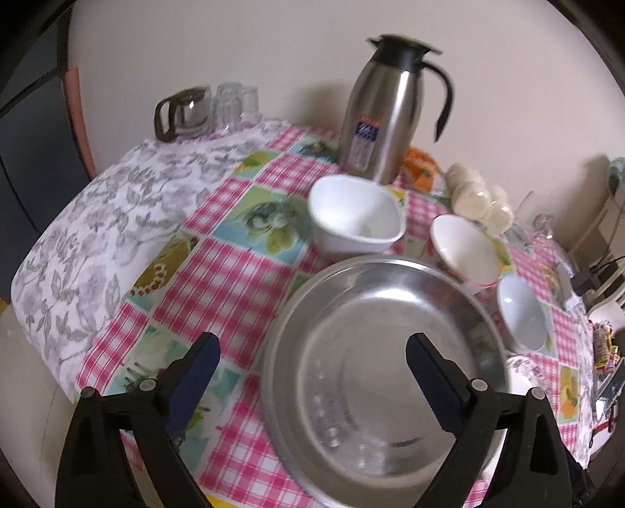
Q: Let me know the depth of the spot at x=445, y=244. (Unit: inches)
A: 11.6 in.
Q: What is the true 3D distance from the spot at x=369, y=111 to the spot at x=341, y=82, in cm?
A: 22.7 cm.
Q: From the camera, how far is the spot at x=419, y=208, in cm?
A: 37.7 cm.
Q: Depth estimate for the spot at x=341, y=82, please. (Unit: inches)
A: 17.0 in.
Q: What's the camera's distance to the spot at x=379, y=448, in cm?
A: 14.7 cm.
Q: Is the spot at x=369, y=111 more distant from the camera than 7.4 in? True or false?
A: True.
